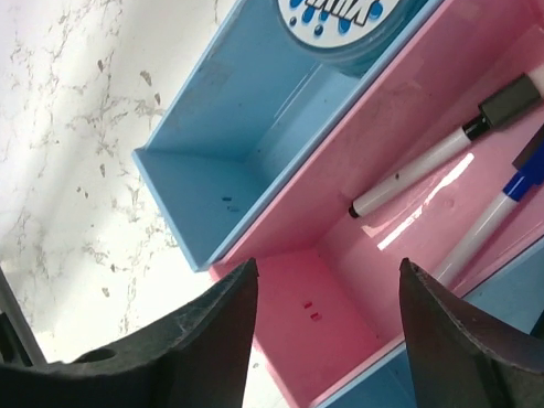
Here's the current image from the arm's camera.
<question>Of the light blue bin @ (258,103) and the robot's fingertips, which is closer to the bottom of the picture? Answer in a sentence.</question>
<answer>The robot's fingertips are closer to the bottom edge than the light blue bin @ (258,103).</answer>
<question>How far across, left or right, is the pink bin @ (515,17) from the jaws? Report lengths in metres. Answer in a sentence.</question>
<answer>With respect to the gripper tips, the lateral displacement of the pink bin @ (515,17) is 0.073 m right.</answer>
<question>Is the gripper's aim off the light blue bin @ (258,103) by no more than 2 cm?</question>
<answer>no</answer>
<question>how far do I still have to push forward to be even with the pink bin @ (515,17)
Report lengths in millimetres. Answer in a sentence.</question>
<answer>Ignoring sideways offset, the pink bin @ (515,17) is ahead of the fingertips along the approach axis by 83 mm.</answer>
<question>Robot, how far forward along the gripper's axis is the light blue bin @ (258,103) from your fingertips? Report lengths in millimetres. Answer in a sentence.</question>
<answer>The forward offset of the light blue bin @ (258,103) from the gripper's fingertips along the gripper's axis is 118 mm.</answer>
